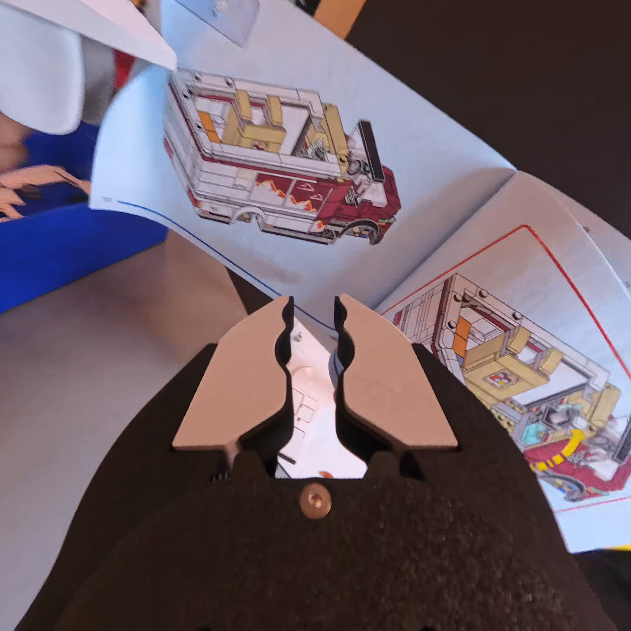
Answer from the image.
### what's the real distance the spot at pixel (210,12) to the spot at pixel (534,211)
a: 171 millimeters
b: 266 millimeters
a

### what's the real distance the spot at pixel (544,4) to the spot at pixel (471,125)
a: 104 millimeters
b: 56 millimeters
b

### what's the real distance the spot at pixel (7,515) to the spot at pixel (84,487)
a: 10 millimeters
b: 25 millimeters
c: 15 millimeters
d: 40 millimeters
d

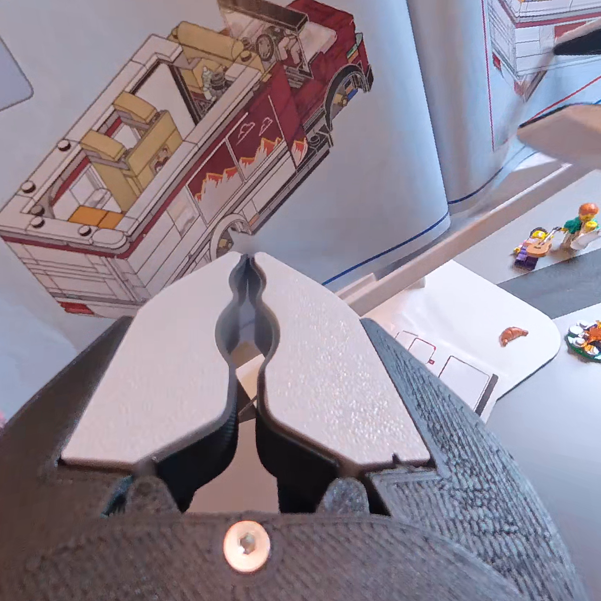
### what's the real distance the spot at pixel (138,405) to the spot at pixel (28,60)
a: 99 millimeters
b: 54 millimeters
a

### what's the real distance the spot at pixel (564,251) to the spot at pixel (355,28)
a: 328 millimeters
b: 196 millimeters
a

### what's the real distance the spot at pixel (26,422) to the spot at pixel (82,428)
11 millimeters

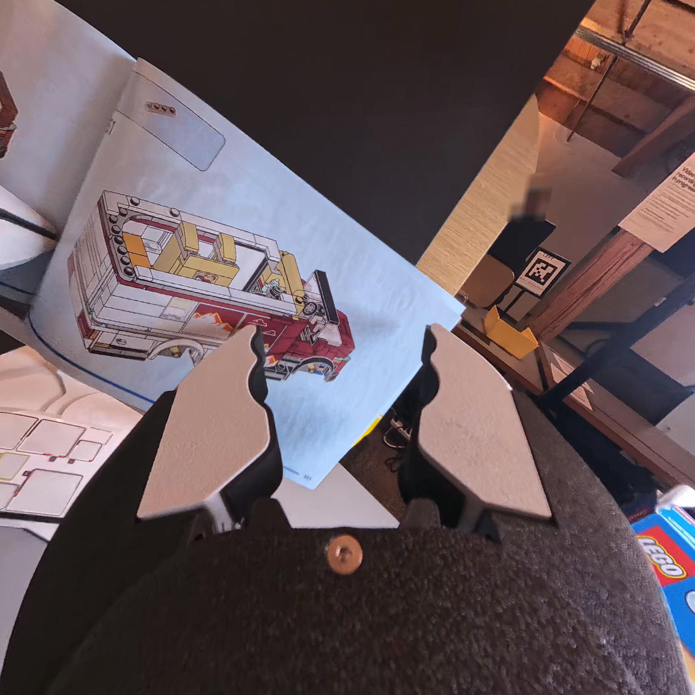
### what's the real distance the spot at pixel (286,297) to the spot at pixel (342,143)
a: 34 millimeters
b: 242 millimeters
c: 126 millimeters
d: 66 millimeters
d

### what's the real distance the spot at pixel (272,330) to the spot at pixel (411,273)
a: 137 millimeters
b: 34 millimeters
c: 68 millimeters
c

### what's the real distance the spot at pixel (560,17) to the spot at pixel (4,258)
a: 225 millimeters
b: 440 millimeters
a

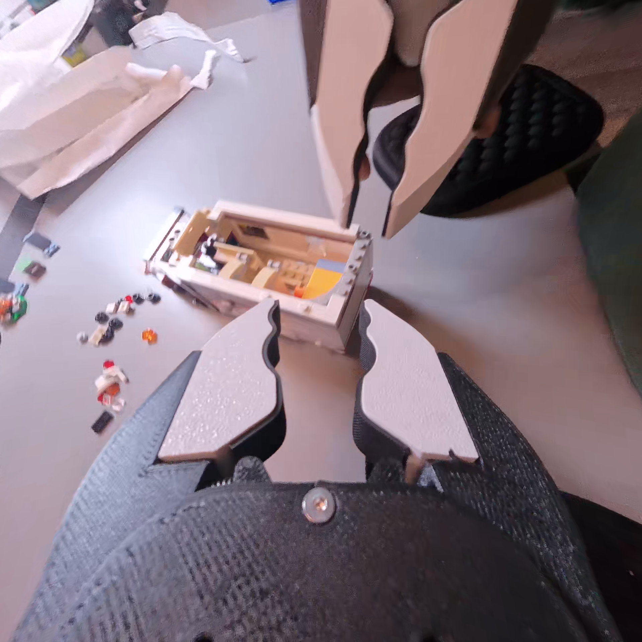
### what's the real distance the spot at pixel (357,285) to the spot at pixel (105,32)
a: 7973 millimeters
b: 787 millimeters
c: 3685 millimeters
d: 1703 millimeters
b

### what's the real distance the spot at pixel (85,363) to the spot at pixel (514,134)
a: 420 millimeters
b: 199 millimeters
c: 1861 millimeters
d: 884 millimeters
a

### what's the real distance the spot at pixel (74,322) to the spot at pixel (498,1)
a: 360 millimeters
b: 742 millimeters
a

